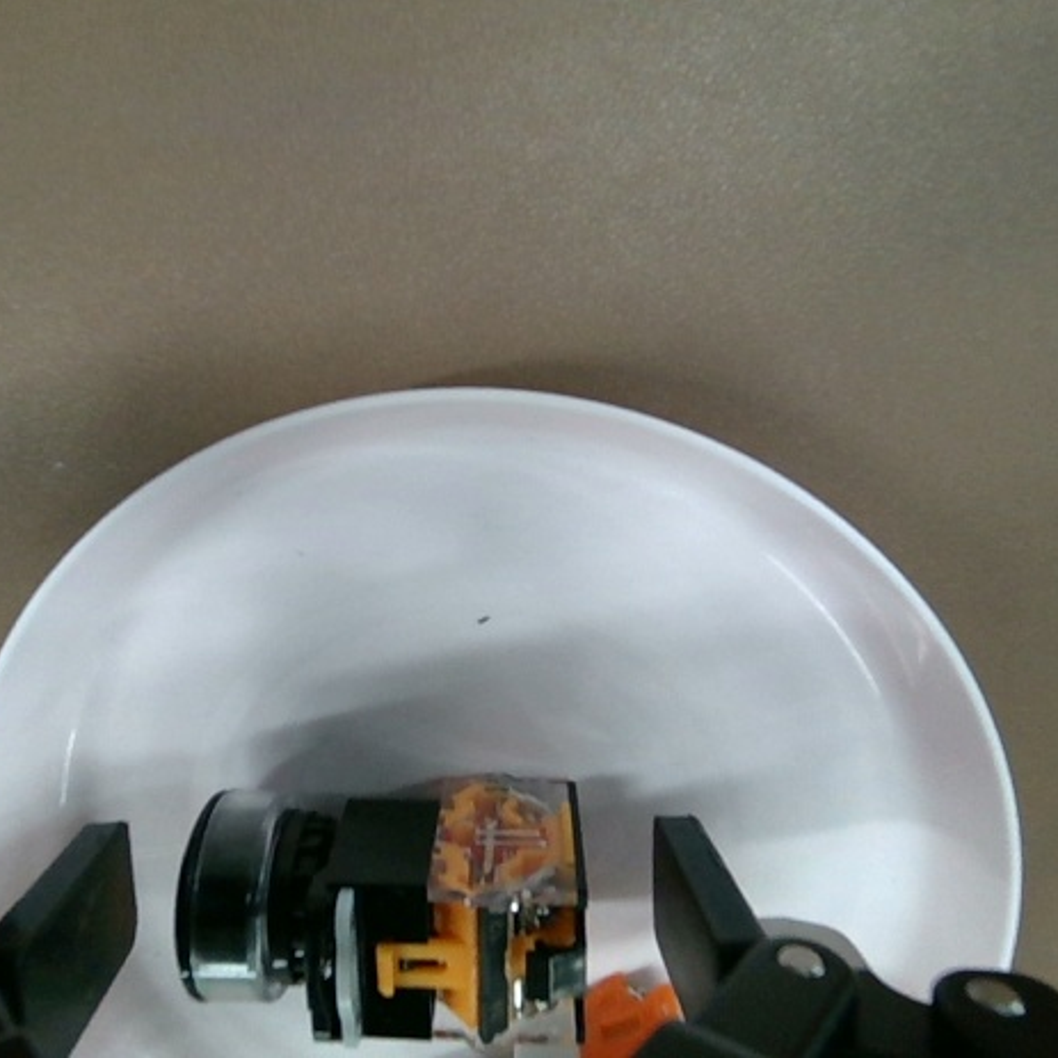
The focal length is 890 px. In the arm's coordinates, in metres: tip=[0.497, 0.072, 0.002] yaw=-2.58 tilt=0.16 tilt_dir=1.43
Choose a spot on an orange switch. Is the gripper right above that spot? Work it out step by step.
Orange switch: at (449, 908)
Where the gripper would land: (392, 835)
Gap right in the picture: about 0.013 m
Gap up in the picture: about 0.002 m
Picture right, in the arm's axes = (cos(yaw), sin(yaw)) = (cos(-2.58), sin(-2.58)) = (-0.846, -0.533)
Picture up, in the arm's axes = (-sin(yaw), cos(yaw)) = (0.533, -0.846)
Move = gap right * picture right + gap up * picture up = 0.013 * (-0.846, -0.533) + 0.002 * (0.533, -0.846) = (-0.010, -0.009) m
Target = tip + move = (0.497, 0.072) + (-0.010, -0.009) = (0.487, 0.063) m
Distance to move = sqrt((-0.010)^2 + (-0.009)^2) = 0.013 m
Lined up (within 0.02 m)? 0.013 < 0.02, so yes
